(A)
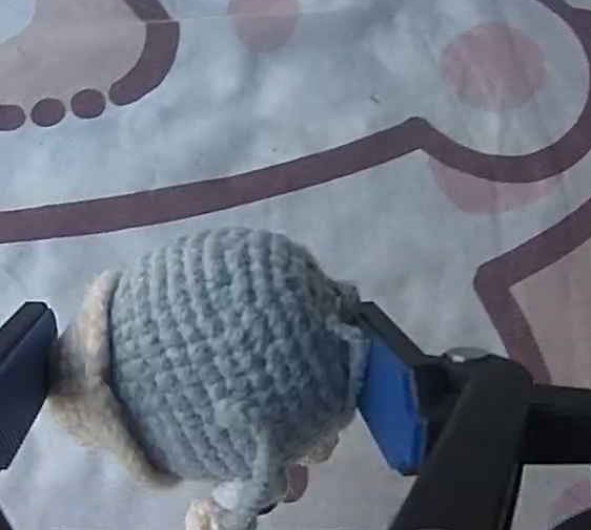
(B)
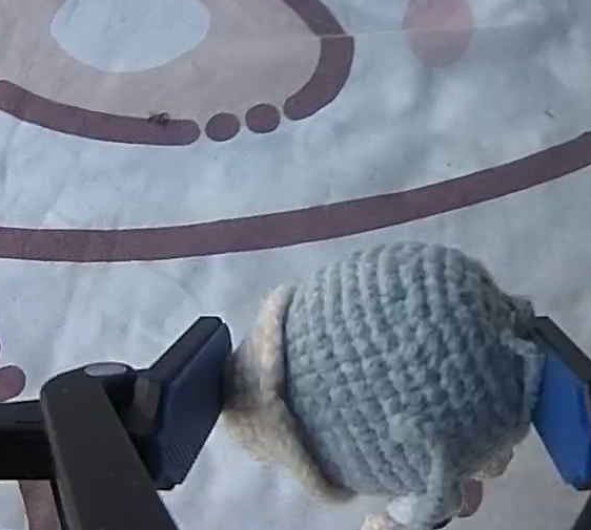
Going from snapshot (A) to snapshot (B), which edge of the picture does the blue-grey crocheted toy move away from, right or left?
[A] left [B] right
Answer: A
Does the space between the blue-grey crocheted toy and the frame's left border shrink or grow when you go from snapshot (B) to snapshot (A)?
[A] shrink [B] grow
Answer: A
